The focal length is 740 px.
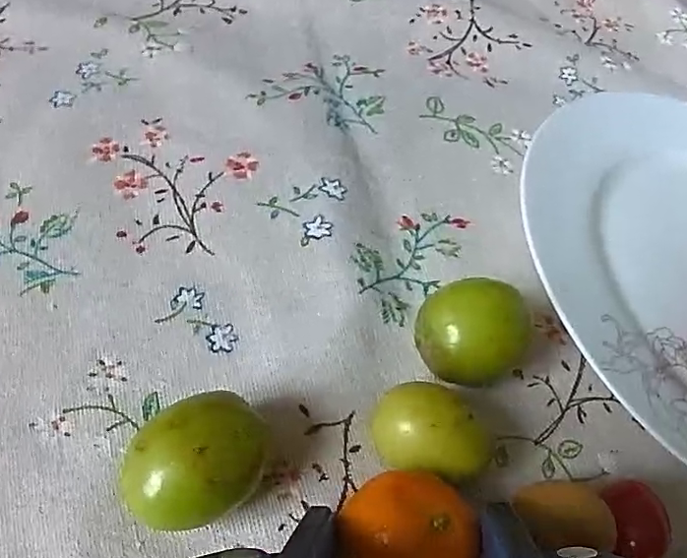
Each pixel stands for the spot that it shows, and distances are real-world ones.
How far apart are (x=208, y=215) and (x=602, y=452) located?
0.14 metres

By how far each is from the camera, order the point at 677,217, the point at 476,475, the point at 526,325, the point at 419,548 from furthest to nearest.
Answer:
1. the point at 677,217
2. the point at 526,325
3. the point at 476,475
4. the point at 419,548

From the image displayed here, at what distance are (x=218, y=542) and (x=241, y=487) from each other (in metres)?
0.02

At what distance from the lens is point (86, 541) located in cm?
15.5

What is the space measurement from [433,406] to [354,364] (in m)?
0.03

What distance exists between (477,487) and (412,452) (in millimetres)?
27

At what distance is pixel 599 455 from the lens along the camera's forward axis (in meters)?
0.20

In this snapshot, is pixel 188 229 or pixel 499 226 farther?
pixel 499 226

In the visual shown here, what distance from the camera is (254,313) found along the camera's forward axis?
0.20 m

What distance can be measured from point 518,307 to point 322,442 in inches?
2.51

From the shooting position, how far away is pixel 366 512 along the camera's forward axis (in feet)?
0.46

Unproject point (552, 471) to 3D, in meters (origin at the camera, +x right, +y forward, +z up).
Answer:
(0.058, 0.195, -0.054)

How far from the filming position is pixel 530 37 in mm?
316

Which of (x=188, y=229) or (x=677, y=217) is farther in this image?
(x=677, y=217)

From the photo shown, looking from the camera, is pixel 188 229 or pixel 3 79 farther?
pixel 3 79

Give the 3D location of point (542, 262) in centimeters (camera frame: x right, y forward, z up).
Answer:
(6.1, 22.1, 0.6)

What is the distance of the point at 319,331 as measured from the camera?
0.20 meters

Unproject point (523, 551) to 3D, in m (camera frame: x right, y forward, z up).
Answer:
(0.028, 0.110, -0.044)

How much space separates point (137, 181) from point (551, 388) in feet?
0.47

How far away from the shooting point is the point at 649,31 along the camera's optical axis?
36.7 cm

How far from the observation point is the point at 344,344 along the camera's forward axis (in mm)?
204

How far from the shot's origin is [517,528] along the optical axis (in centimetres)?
12.4

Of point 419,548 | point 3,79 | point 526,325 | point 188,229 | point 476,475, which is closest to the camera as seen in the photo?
point 419,548
